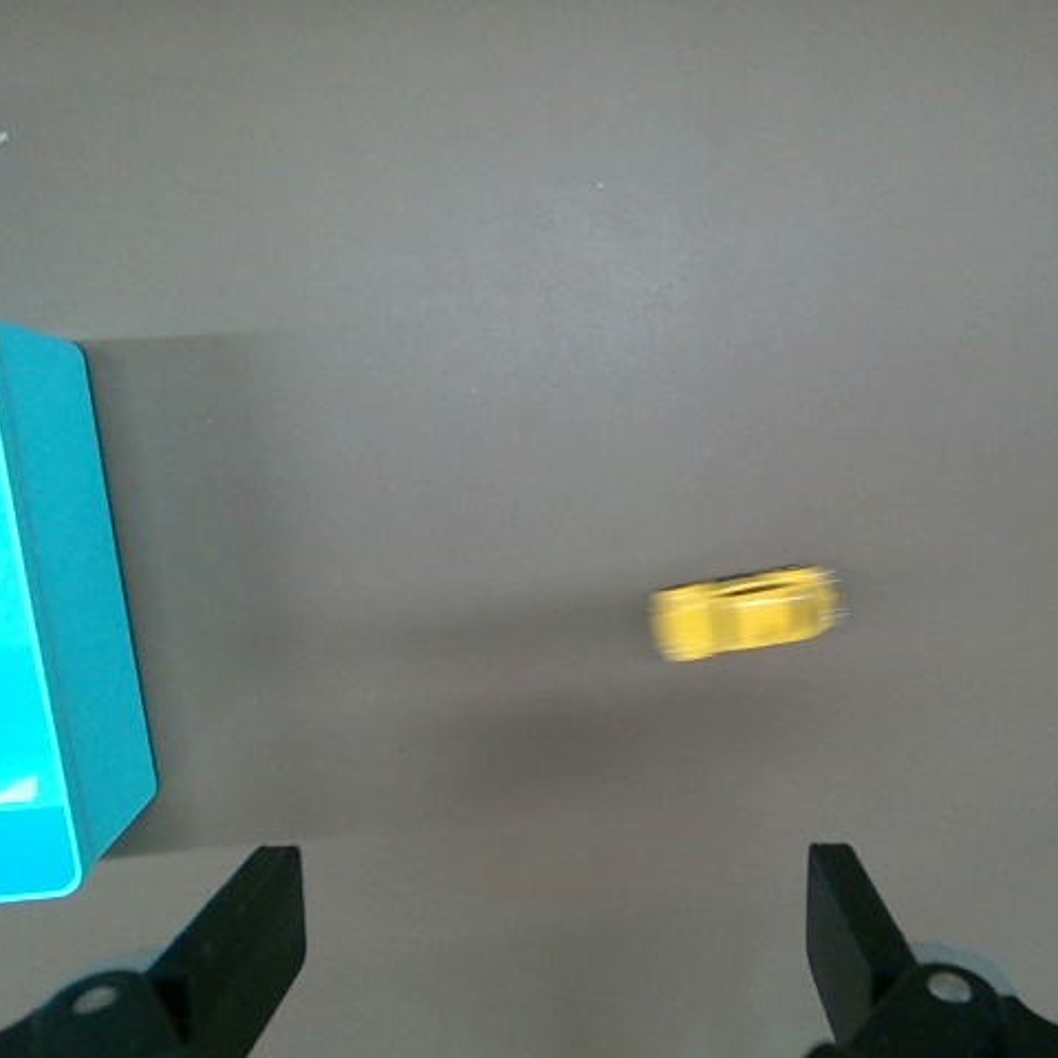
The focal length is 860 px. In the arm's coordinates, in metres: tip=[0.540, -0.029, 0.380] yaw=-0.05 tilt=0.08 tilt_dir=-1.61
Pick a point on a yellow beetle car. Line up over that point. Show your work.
Yellow beetle car: at (790, 605)
Spot straight below the gripper: (596, 533)
Error right in the picture ≈ 0.118 m
Error up in the picture ≈ -0.042 m
Picture right, in the arm's axes = (cos(yaw), sin(yaw)) = (cos(-0.05), sin(-0.05)) = (0.999, -0.050)
Picture up, in the arm's axes = (-sin(yaw), cos(yaw)) = (0.050, 0.999)
Move = error right × picture right + error up × picture up = 0.118 × (0.999, -0.050) + (-0.042) × (0.050, 0.999) = (0.116, -0.048) m
Target = tip + move = (0.540, -0.029) + (0.116, -0.048) = (0.656, -0.077) m
Length of the move = √(0.116² + (-0.048)²) = 0.126 m
Lined up before the move (within 0.02 m)? 0.126 ≥ 0.02, so no
